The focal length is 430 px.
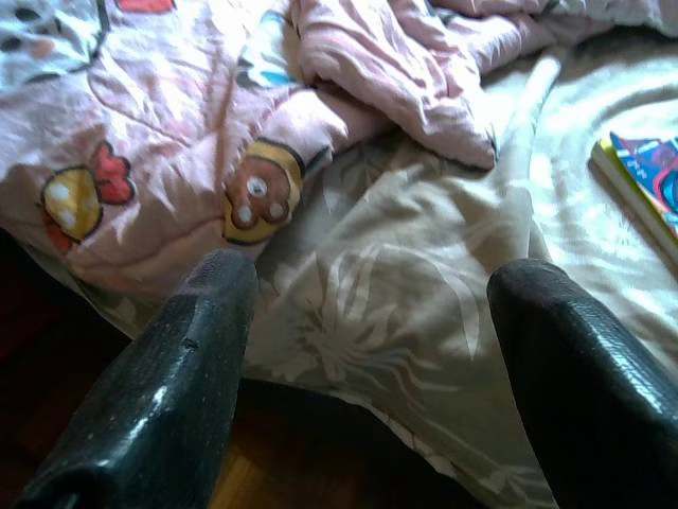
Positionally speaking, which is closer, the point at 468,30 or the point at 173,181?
the point at 173,181

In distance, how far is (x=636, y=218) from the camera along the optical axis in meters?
0.331

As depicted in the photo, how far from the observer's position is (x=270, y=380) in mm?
437

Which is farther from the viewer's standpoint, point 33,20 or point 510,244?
point 33,20

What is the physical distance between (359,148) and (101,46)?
31.0 centimetres

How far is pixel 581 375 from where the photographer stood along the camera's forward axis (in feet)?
0.211

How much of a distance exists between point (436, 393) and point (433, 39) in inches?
12.60

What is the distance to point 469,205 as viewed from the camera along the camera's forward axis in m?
0.326

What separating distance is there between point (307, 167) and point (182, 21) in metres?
0.308

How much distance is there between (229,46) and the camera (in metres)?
0.438

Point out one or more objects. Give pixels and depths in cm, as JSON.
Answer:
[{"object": "pink cartoon quilt", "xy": [318, 84], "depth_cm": 34.6}]

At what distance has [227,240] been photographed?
29.4 centimetres

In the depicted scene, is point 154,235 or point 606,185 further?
point 606,185

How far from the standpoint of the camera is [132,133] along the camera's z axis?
37.0 cm

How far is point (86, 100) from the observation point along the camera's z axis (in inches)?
15.56

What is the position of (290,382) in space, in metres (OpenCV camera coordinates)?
(-0.052, 0.131, 0.433)

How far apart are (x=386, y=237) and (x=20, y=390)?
79.3 centimetres

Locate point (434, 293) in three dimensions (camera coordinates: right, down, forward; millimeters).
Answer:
(66, 28, 305)
